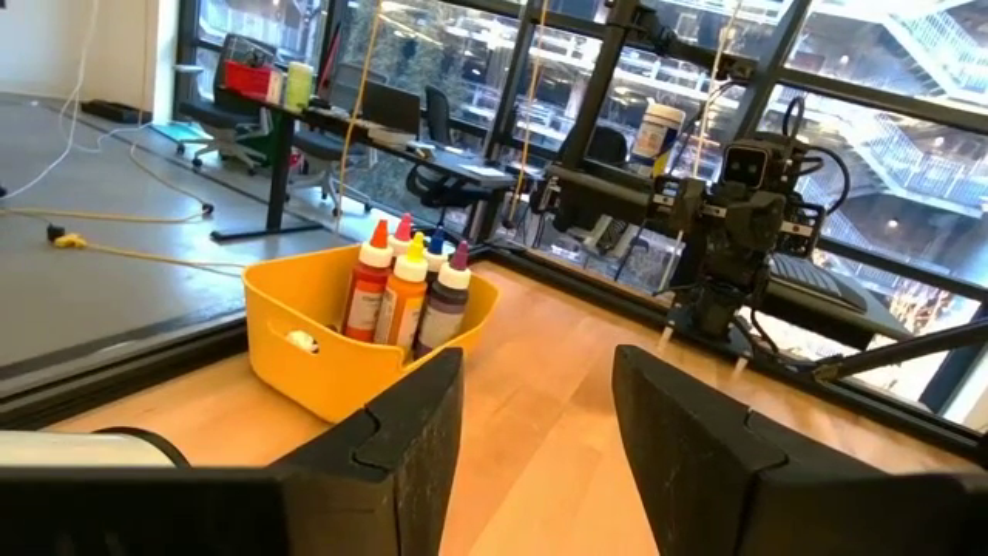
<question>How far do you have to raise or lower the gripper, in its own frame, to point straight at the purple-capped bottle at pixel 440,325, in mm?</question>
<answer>132 down</answer>
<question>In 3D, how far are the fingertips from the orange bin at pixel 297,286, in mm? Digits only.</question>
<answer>361</answer>
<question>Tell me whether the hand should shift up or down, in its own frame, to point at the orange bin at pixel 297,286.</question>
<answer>down</answer>
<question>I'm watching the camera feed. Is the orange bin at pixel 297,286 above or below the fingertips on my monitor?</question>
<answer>above</answer>
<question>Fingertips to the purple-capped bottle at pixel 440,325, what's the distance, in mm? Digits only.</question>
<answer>342</answer>
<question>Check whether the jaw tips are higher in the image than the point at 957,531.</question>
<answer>yes</answer>
